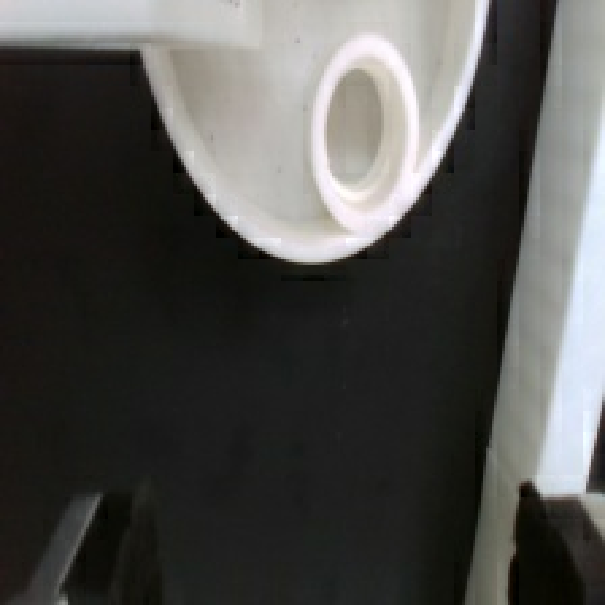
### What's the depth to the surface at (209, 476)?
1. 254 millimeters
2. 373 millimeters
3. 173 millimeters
3

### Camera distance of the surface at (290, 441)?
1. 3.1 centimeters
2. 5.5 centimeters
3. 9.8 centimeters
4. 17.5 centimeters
4

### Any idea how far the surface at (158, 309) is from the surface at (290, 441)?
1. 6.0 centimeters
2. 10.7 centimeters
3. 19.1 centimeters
1

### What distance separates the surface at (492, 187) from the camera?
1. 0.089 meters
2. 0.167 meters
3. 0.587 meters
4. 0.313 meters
2

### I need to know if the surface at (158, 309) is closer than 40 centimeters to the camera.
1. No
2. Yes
2

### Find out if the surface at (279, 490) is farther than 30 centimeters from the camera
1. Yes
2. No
2

